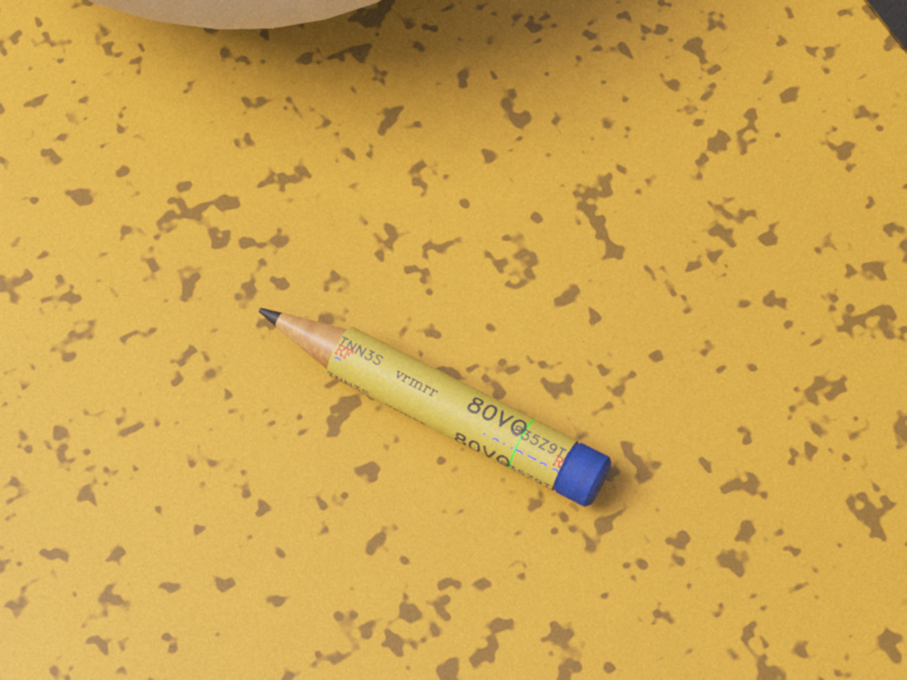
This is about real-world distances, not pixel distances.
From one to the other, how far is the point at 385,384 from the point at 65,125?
0.405 feet

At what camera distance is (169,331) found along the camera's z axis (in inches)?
20.72

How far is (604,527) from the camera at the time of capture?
503mm

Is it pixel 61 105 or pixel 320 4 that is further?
pixel 61 105

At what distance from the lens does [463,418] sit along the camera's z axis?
1.645ft

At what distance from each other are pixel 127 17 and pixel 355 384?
13.6 centimetres

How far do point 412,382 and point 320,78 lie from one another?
0.341 ft

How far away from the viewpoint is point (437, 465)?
510mm

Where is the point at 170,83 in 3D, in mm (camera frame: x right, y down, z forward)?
(-79, -71, 559)

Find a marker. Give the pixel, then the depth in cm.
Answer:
(451, 407), 50.2 cm

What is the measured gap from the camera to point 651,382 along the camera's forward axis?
52.0cm

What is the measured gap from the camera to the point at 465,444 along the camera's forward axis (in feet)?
1.659

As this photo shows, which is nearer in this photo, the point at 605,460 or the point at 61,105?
the point at 605,460

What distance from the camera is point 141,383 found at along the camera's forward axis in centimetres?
52.0

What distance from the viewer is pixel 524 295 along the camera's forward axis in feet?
1.742

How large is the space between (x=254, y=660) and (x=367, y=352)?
0.082 m

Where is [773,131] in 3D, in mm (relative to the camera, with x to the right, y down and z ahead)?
(88, -57, 552)
